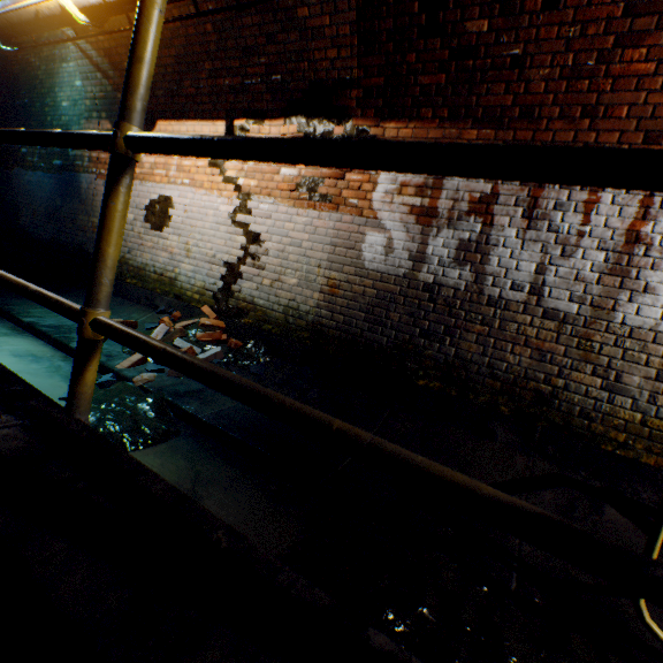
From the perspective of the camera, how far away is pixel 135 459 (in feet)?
2.80

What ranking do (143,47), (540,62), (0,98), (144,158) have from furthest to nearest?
(0,98)
(144,158)
(540,62)
(143,47)

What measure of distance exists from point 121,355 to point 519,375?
164 inches

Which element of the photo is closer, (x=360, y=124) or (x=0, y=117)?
(x=360, y=124)

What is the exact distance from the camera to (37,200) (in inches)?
295

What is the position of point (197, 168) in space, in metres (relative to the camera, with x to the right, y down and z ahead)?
(-1.93, -2.35, 5.24)

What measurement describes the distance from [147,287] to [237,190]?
2.24m

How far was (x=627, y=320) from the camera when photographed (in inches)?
116

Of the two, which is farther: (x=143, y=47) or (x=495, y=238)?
(x=495, y=238)

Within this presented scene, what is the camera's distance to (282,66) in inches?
163

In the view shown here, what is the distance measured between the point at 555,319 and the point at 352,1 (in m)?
3.52

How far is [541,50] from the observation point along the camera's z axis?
294 centimetres

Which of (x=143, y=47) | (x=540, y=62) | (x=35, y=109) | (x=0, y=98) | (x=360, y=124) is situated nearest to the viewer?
(x=143, y=47)

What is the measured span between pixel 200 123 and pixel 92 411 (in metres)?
4.18

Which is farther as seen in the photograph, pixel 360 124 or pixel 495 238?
pixel 360 124

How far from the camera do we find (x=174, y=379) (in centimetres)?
384

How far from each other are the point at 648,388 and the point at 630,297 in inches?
28.6

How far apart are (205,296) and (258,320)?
1.04m

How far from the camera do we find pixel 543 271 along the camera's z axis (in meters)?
3.22

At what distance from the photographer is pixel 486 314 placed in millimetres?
3454

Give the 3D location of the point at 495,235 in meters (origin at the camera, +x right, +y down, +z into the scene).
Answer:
(1.53, -0.90, 3.40)

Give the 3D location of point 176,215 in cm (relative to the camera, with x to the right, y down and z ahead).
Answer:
(-230, -172, 542)

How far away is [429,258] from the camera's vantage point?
3694mm
